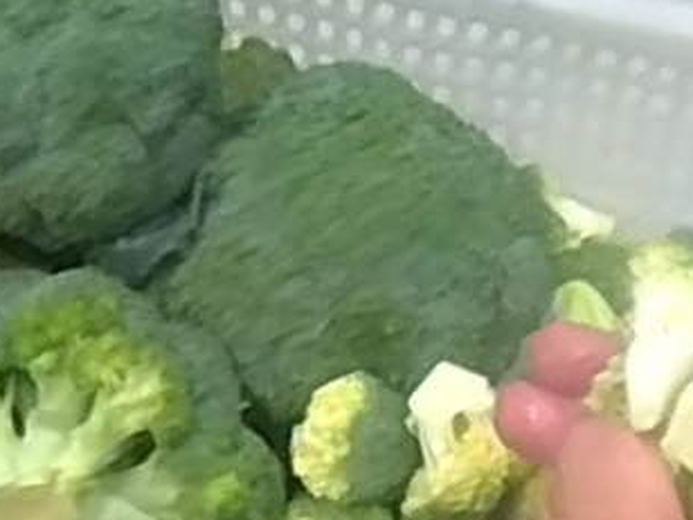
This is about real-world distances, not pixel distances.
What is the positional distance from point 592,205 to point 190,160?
6.17 inches

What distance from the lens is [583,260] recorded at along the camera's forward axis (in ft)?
1.67

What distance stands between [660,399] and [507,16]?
0.661ft

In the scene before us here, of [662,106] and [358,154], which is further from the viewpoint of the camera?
[662,106]

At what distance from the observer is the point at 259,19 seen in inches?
20.81

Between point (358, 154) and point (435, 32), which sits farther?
point (435, 32)

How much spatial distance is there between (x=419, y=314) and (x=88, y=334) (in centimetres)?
9.8

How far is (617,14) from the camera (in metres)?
0.48

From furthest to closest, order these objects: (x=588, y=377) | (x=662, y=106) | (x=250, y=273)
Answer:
(x=662, y=106) → (x=250, y=273) → (x=588, y=377)

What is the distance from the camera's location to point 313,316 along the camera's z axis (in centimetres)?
42.8

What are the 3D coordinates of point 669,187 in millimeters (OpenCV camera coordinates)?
(114, -26, 524)

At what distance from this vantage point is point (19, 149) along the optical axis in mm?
413

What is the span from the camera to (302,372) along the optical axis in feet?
1.41

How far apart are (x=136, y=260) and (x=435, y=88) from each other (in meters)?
0.13

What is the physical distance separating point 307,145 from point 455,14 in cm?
8.9

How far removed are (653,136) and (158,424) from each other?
218mm

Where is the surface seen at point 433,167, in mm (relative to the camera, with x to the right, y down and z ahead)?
(26, -27, 445)

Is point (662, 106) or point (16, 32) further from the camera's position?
point (662, 106)

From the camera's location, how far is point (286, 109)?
45.9 cm

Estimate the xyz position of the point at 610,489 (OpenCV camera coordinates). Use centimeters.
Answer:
(5.7, 4.9, 31.5)

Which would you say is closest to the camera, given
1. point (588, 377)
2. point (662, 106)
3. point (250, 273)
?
point (588, 377)

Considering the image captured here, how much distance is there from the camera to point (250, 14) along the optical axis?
0.53 metres

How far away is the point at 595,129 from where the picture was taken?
518 mm
